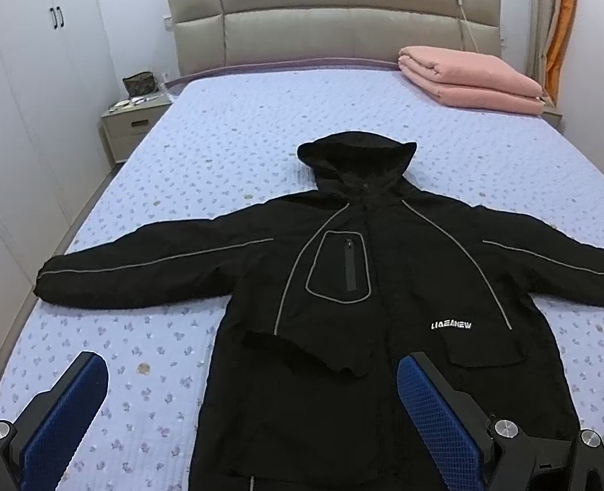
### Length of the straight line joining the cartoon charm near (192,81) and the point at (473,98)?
I'd need a view that shows the cartoon charm, and this one doesn't.

### Any folded pink blanket in view?
Yes.

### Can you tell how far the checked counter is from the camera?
I don't see the checked counter anywhere in the frame.

### Find a nightstand. Give the pixel, then the depth in metres.
(134,123), 1.76 m

### Which one's further back, the point at (17,34) or the large black hooded jacket near (375,320)?
Farther: the point at (17,34)

### bed visible?
Yes.

